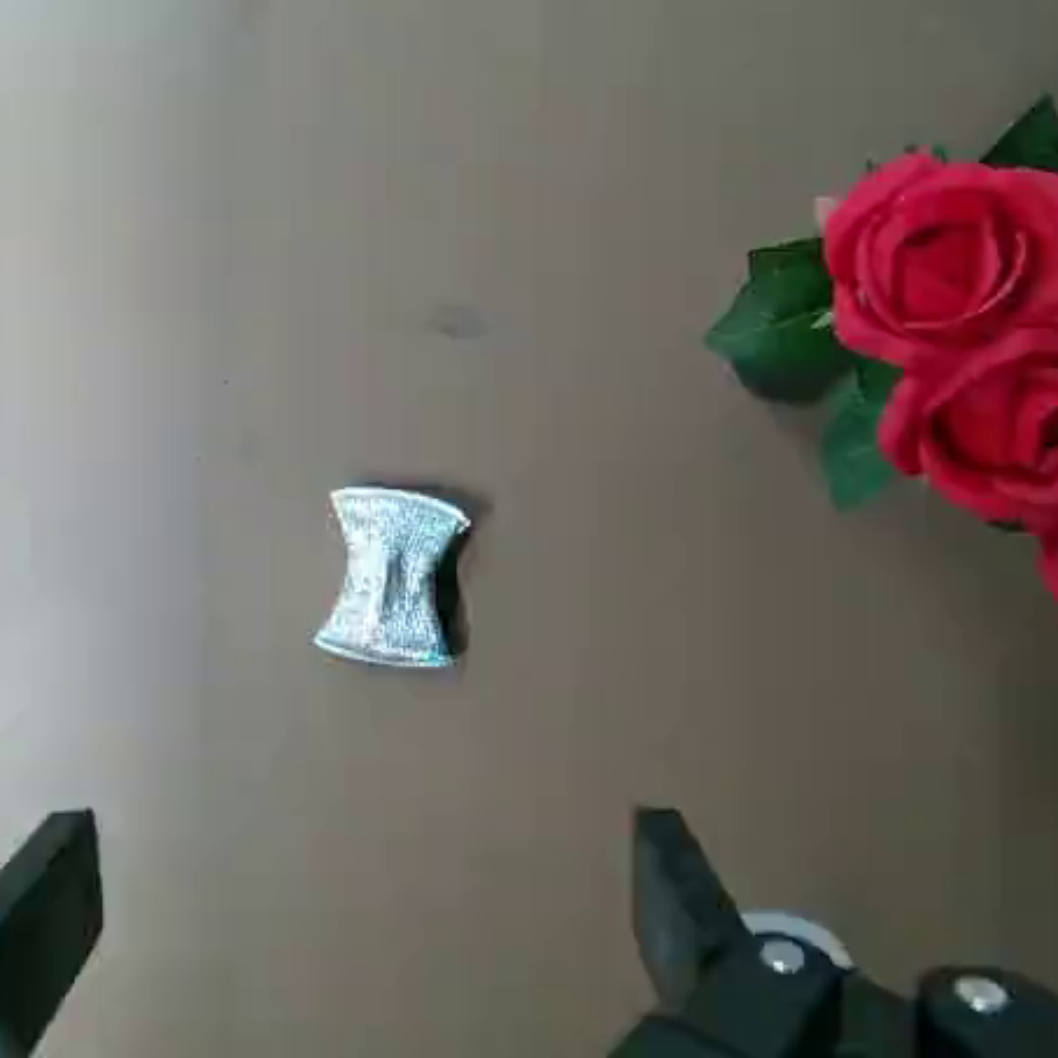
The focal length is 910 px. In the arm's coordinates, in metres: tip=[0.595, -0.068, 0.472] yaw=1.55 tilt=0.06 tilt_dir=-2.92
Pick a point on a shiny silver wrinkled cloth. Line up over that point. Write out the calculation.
Shiny silver wrinkled cloth: at (401, 532)
Where the gripper would land: (422, 549)
Error right in the image ≈ -0.013 m
Error up in the image ≈ 0.012 m
Image right, in the arm's axes = (cos(yaw), sin(yaw)) = (cos(1.55), sin(1.55)) = (0.021, 1.000)
Image up, in the arm's axes = (-sin(yaw), cos(yaw)) = (-1.000, 0.021)
Move = error right × image right + error up × image up = -0.013 × (0.021, 1.000) + 0.012 × (-1.000, 0.021) = (-0.012, -0.013) m
Goal = tip + move = (0.595, -0.068) + (-0.012, -0.013) = (0.583, -0.081) m
Length of the move = √((-0.012)² + (-0.013)²) = 0.018 m
Already lined up (within 0.02 m)? 0.018 < 0.02, so yes
